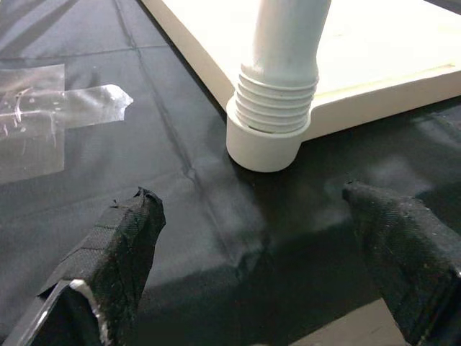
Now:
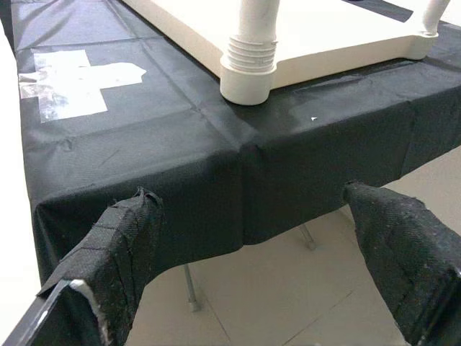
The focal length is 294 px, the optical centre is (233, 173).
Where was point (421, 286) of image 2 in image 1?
on the gripper
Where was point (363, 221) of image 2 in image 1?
on the gripper
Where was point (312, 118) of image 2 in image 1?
hidden
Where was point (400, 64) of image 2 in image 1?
out of view
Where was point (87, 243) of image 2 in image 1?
on the gripper
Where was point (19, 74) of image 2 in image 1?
out of view
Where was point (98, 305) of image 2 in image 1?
on the gripper
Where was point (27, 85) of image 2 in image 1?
out of view
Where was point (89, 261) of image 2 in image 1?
on the gripper
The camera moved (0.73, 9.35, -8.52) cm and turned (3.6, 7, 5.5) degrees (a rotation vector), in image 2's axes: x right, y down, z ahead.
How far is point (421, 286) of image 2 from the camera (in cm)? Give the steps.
In image 1: it moves with the camera, so can't triangulate
Estimated depth ~ 6.5 cm
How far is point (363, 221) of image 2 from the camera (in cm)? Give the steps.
In image 1: it moves with the camera, so can't triangulate
Estimated depth ~ 9.1 cm
